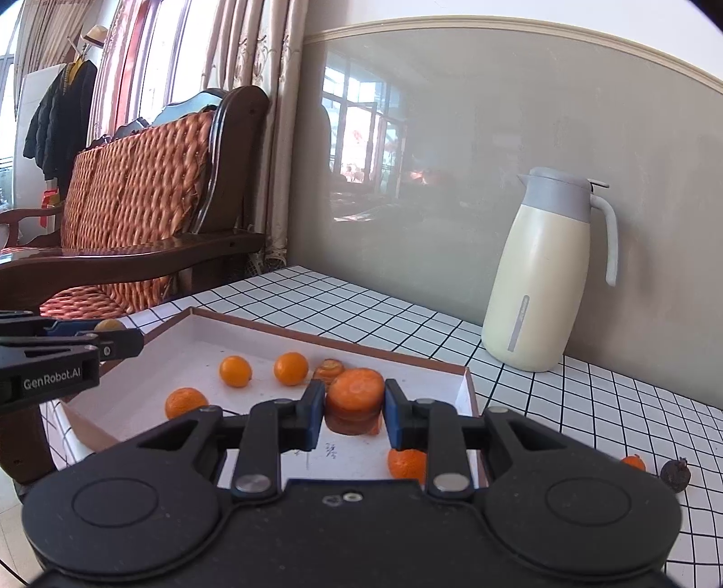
The distance between the lens and the jug at 538,276 is 389 millimetres.
The distance between the lens and the flattened orange fruit at 355,394 is 131 millimetres.
The distance between the lens and the point at 234,538 is 42 millimetres.
The distance between the lens and the tray at 271,335 is 374 millimetres.
The distance between the lens and the point at 349,289 is 655 millimetres.
The distance between the lens and the checked tablecloth at 362,312 is 556 millimetres.
As the crow flies, the jug at 538,276 to the flattened orange fruit at 355,394 is 358 millimetres.
